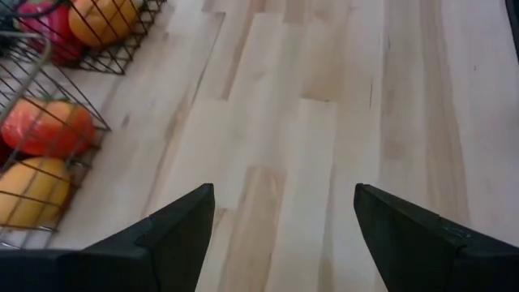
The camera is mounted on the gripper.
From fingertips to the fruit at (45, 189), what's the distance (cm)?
27.7cm
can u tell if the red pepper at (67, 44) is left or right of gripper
left
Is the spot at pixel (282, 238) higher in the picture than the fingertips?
no
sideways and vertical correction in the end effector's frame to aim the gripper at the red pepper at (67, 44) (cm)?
left: 28.2cm, up: 6.8cm
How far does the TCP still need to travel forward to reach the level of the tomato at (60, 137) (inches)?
6.4in
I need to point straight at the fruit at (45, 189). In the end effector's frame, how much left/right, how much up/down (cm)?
left: 22.9cm, down: 7.4cm
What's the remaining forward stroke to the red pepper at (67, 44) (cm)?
29.2cm
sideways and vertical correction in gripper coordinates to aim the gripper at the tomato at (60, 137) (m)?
left: 0.222m, down: 0.027m
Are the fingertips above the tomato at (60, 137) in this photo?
no
